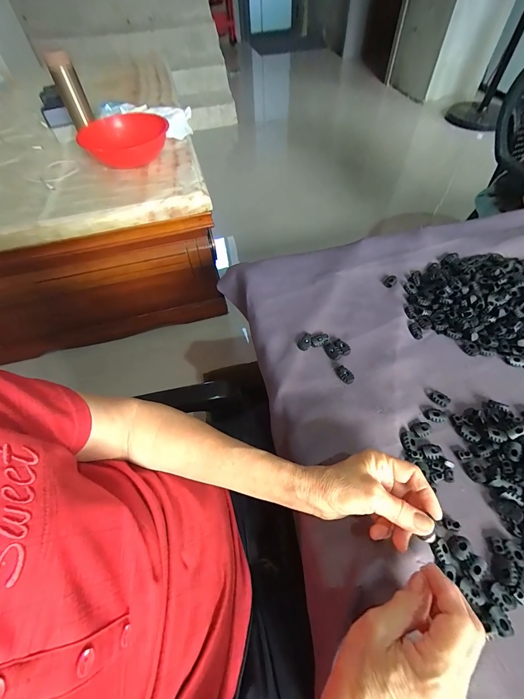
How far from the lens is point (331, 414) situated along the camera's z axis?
1.227ft

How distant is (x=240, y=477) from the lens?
1.004 ft

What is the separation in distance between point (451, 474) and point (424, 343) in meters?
0.187

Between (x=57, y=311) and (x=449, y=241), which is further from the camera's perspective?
(x=57, y=311)

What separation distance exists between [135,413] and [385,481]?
0.265m

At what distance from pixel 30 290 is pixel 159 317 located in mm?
392

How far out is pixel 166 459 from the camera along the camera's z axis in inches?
12.73

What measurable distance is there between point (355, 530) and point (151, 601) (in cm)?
19.8

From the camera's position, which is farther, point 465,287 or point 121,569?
point 465,287

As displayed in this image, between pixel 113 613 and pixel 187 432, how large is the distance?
0.495 ft

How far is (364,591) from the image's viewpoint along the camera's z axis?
10.85 inches

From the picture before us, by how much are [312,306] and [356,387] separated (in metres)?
0.149

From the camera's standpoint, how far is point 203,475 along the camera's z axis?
0.322 metres

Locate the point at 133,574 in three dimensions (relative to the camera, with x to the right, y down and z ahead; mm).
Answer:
(-105, 184, 244)

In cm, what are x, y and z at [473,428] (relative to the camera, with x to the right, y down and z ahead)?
(25.4, 9.4, 36.0)

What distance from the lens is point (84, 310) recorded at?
1.015m

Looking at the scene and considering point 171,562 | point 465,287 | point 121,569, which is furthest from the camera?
point 465,287

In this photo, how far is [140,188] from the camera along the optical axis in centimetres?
83.9

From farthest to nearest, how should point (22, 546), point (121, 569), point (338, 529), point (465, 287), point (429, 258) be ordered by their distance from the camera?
1. point (429, 258)
2. point (465, 287)
3. point (338, 529)
4. point (121, 569)
5. point (22, 546)

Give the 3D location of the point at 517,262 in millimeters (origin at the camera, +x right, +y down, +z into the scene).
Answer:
(439, -150, 514)

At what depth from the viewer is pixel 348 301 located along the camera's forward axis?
0.480m

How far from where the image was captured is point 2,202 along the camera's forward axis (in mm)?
822

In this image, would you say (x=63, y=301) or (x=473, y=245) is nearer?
(x=473, y=245)
